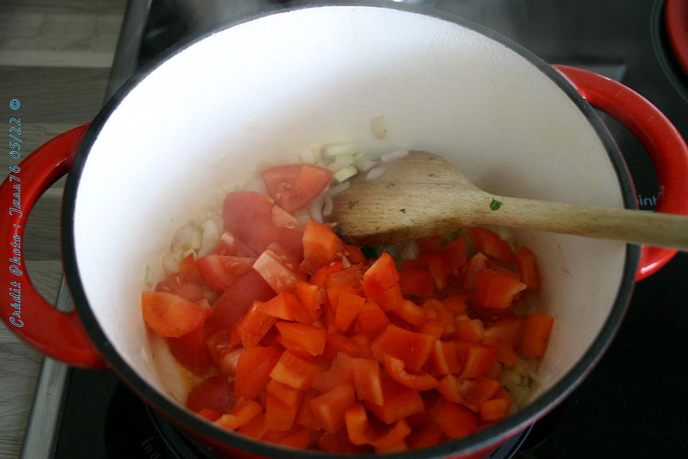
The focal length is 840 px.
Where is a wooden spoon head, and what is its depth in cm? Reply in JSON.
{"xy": [401, 201], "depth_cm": 41.6}
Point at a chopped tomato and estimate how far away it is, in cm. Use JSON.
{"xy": [296, 185], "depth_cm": 44.7}
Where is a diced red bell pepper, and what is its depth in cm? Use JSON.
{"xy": [403, 346], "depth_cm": 37.0}
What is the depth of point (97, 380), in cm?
38.9
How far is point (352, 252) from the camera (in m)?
0.422
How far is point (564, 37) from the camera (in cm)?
47.2
